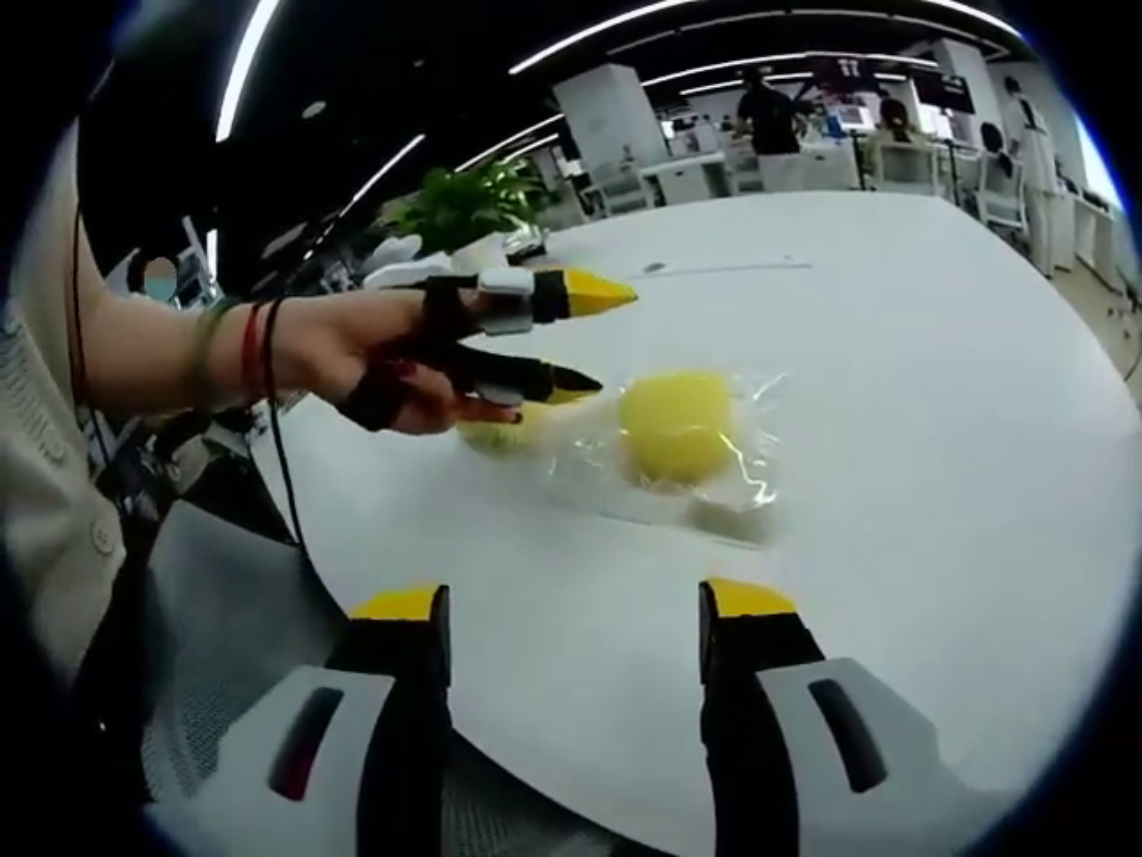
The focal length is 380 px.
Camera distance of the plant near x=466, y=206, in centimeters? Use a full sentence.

The range from the camera to the plant near x=466, y=206 is 69.4 cm.

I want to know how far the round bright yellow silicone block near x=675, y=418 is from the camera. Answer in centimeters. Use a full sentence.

The estimated depth of the round bright yellow silicone block near x=675, y=418 from the camera is 22.0 cm.

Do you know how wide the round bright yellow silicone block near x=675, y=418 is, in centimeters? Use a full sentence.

A gripper closing on the round bright yellow silicone block near x=675, y=418 needs an opening of about 6.9 cm.

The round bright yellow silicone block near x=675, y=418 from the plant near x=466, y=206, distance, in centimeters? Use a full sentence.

The estimated distance from the plant near x=466, y=206 to the round bright yellow silicone block near x=675, y=418 is 72.3 cm.

